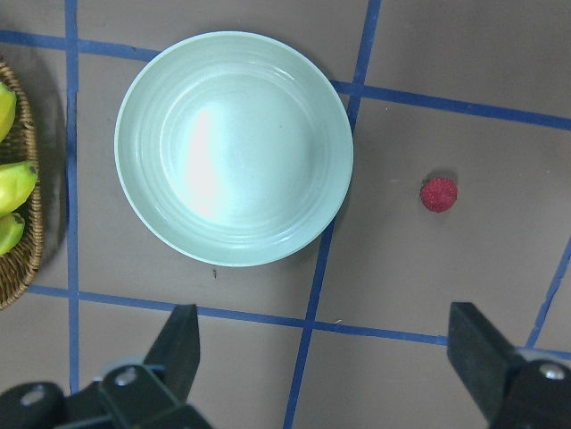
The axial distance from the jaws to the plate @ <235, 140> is 22.1 centimeters.
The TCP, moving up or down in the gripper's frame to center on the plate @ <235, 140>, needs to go 5.8 centimeters up.
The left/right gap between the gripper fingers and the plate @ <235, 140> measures 6.7 centimeters to the left.
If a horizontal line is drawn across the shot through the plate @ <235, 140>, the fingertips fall below it.
